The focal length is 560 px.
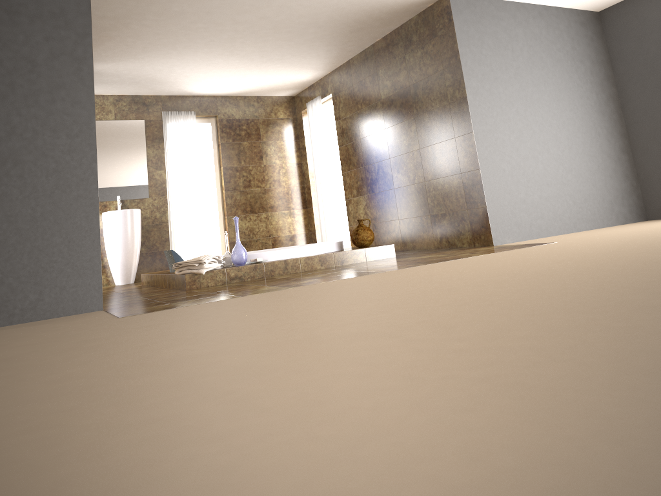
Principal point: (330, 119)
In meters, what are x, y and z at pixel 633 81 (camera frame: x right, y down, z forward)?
(3.45, -0.44, 6.36)

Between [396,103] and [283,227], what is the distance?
2.95m

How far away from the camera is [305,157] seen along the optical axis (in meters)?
8.55

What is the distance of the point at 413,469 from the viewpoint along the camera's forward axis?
2.20ft

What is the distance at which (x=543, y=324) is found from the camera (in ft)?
4.62

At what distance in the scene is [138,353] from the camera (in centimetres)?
174

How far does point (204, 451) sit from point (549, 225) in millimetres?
5270

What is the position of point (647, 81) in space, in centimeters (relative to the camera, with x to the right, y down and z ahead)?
(353, -43, 621)

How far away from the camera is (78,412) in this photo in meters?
1.13

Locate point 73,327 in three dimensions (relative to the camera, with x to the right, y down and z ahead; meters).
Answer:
(-1.26, 1.02, 2.73)

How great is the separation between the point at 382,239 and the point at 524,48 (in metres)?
2.75

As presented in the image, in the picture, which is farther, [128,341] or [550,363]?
[128,341]

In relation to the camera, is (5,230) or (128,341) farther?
(5,230)

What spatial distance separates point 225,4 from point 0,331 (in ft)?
10.6

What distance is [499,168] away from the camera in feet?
17.6

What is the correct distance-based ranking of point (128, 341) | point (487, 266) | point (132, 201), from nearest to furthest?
point (128, 341), point (487, 266), point (132, 201)

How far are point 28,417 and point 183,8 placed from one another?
4426 mm

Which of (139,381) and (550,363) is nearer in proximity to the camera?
(550,363)

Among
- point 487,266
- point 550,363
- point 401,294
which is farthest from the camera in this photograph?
point 487,266

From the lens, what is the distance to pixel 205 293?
381 centimetres

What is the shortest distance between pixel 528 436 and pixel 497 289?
1507mm

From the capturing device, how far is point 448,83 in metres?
5.64

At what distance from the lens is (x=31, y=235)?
11.3 ft
